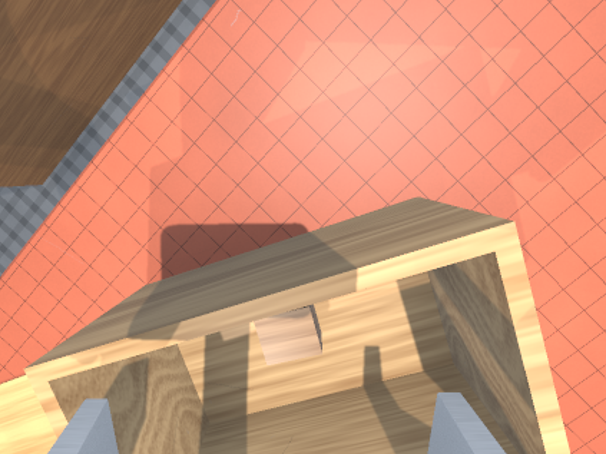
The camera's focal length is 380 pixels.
Along the direction of approach, how far does the spot at (334, 401) lie ahead of the tips?

2 in

need to line the fingers up with the bin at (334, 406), which way, left or right?
a) right
b) left

a

How far ahead along the tool axis is the block from the TCP?

2 in

What depth would a depth sensor at the camera report for the bin?
a) 7 in
b) 10 in

a

